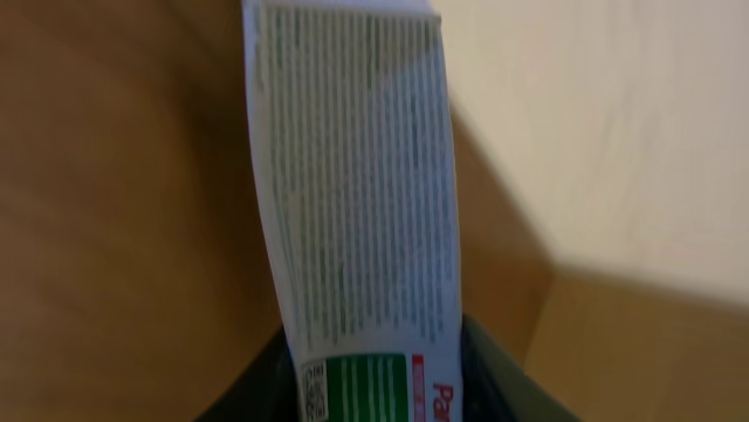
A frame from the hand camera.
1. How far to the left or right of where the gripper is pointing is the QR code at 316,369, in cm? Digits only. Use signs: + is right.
-1.1
